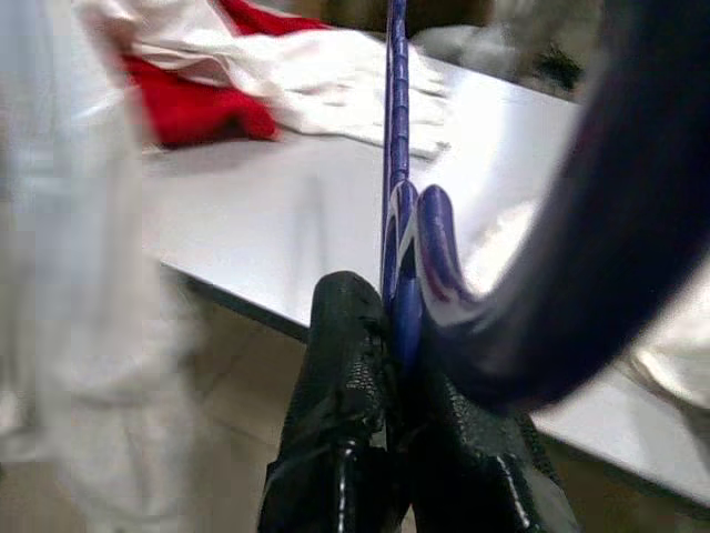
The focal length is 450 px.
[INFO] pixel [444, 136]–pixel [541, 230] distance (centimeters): 49.6
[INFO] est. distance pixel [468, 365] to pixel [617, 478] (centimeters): 24.3
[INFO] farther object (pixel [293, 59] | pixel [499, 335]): pixel [293, 59]
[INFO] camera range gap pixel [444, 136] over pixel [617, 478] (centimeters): 27.8
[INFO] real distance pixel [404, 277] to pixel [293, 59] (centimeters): 48.1
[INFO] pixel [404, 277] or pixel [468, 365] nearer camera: pixel [468, 365]
